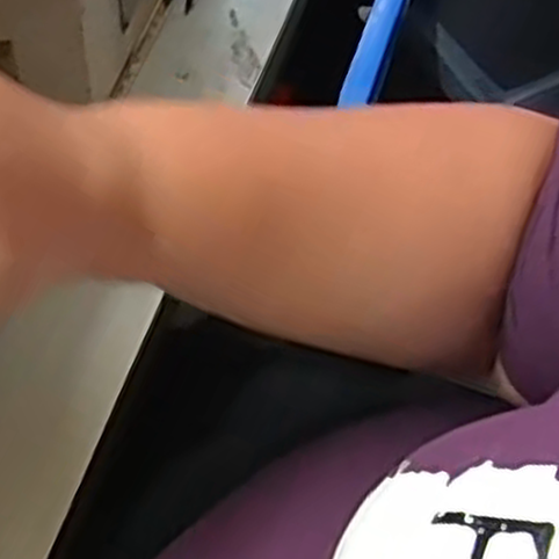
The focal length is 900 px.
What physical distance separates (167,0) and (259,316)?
0.882 ft

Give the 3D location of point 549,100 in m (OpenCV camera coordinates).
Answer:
(0.188, -0.129, 0.667)

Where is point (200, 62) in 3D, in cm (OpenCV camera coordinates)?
(-4.5, -12.3, 50.1)

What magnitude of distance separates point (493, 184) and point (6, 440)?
23.3 cm

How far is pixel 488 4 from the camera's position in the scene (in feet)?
2.010

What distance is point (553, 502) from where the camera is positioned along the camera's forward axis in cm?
24.2

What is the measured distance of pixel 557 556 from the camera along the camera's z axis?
0.774 feet

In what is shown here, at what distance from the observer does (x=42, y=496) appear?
0.404 m

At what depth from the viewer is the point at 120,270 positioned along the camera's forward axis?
27.4 centimetres

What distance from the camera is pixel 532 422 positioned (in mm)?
267

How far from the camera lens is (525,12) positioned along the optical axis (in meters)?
0.618

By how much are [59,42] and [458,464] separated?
260 millimetres

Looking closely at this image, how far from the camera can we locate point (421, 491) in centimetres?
27.9

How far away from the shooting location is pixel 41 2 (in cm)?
38.6

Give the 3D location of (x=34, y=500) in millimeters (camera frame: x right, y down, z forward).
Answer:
(-110, 99, 403)
